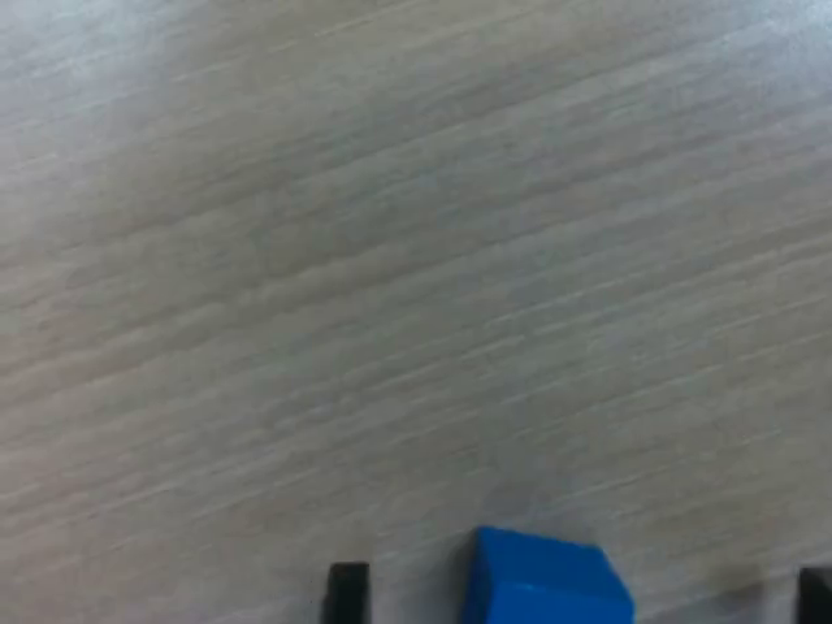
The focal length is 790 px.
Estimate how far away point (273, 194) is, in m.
0.152
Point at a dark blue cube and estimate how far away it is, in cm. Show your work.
Location: (529, 579)
Opposite edges: (471, 575), (615, 575)
Span in the image = 615 − 471 = 144 px
Actual span ≈ 2.7 cm
Distance = focal length × actual span / span in the image = 790 × 2.7 / 144 = 14.8 cm
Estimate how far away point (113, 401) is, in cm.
15.6
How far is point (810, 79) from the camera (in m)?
0.151
